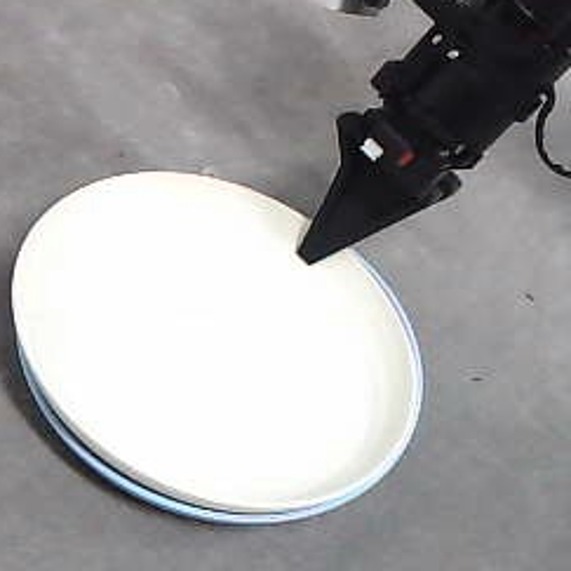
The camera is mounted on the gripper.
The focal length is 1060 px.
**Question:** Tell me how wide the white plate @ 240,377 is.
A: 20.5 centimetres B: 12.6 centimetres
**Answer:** A

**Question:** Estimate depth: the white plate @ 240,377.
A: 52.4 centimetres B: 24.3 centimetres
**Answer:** A

